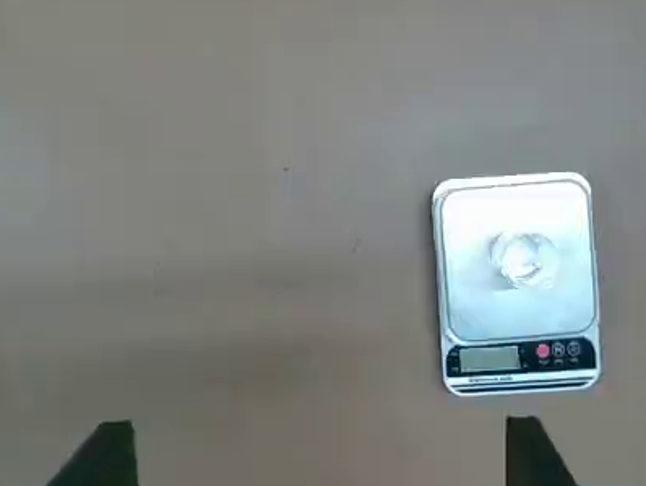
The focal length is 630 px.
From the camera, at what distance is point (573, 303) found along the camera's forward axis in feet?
1.856

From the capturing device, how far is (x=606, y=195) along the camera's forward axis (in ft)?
1.911

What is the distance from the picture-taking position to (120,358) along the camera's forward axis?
63.5 cm

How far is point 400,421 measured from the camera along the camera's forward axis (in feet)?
2.022

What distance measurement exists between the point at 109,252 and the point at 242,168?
155mm

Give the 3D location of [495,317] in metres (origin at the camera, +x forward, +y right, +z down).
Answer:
(0.575, 0.159, 0.068)

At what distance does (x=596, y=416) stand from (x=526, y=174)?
24.2 centimetres

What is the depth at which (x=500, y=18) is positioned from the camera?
578 millimetres

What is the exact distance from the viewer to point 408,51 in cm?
58.8

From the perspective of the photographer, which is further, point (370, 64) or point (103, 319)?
point (103, 319)

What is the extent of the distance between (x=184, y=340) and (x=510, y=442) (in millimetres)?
518

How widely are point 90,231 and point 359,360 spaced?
0.954 feet

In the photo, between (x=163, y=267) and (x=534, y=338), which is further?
(x=163, y=267)

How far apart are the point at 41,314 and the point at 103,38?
0.277 m

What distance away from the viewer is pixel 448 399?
2.002 ft

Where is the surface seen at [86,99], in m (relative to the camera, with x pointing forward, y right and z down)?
(0.618, -0.229, -0.140)

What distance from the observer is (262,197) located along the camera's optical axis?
61.1 centimetres

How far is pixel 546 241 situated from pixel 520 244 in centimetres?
2.4

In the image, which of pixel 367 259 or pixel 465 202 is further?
pixel 367 259

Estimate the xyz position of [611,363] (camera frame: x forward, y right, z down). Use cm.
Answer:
(59.4, 27.7, 11.5)

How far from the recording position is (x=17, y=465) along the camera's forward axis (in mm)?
652
